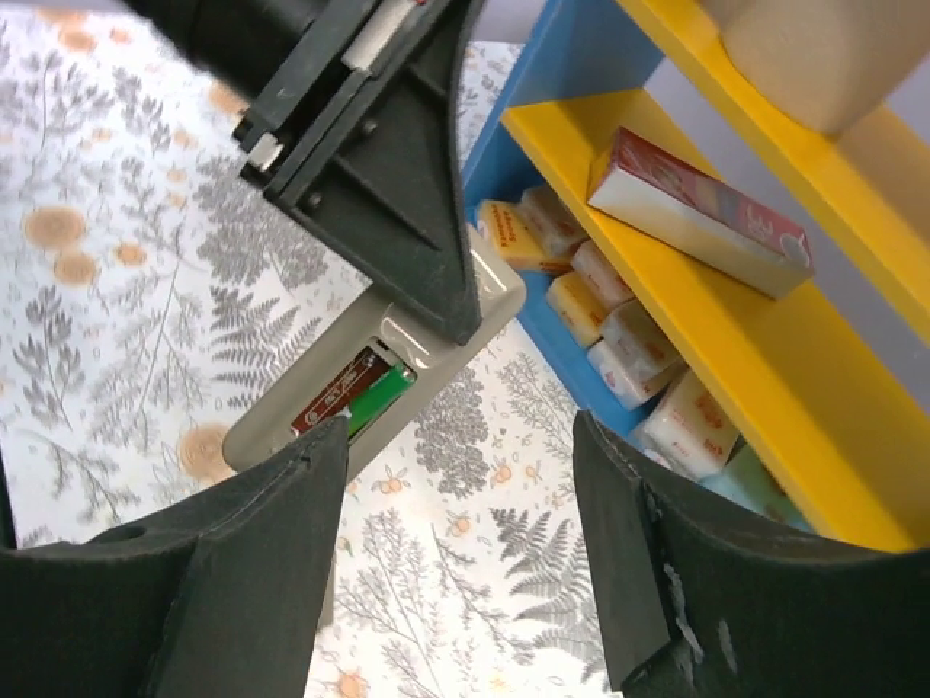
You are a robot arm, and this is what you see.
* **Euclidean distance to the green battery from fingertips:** 71mm
